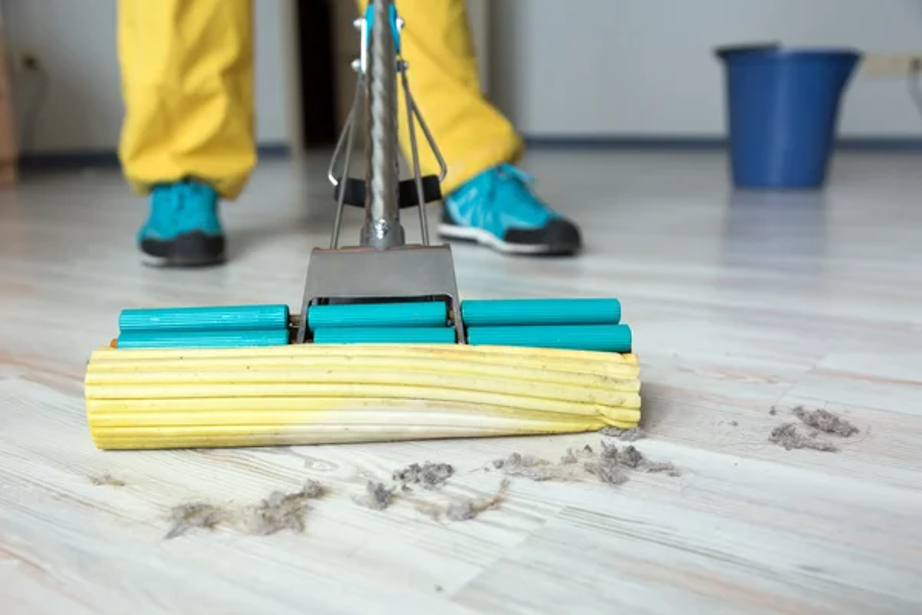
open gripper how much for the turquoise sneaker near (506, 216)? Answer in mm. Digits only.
102
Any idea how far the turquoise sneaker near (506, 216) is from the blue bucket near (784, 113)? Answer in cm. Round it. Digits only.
103
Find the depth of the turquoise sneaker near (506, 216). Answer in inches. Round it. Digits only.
70
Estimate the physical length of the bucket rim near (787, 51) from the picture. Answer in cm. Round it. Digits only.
27
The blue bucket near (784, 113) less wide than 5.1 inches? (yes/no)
No
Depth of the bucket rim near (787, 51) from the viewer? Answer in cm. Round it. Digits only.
254
